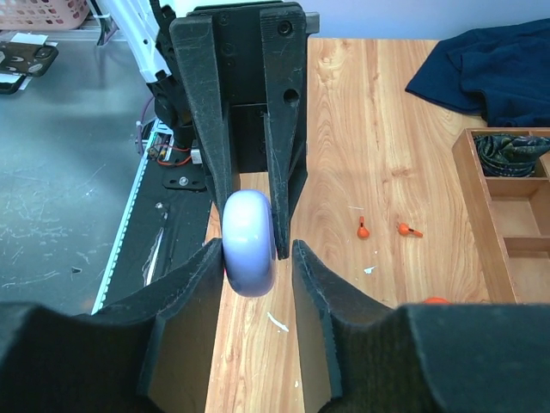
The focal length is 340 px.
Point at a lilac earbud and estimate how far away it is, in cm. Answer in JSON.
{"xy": [247, 225], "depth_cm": 13.5}
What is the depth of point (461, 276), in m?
0.431
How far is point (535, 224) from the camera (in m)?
0.455
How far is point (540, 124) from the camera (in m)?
0.493
